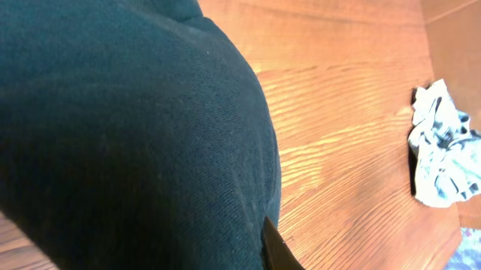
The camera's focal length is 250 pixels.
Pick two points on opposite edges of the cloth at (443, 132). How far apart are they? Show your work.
Real size ≈ 31.4 cm
Edge pixels: (437, 81), (452, 202)
Size in the image = √((452 - 437)² + (202 - 81)²) = 122 px
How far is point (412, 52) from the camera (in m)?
0.623
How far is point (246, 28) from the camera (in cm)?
33.9
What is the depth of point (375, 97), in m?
0.508
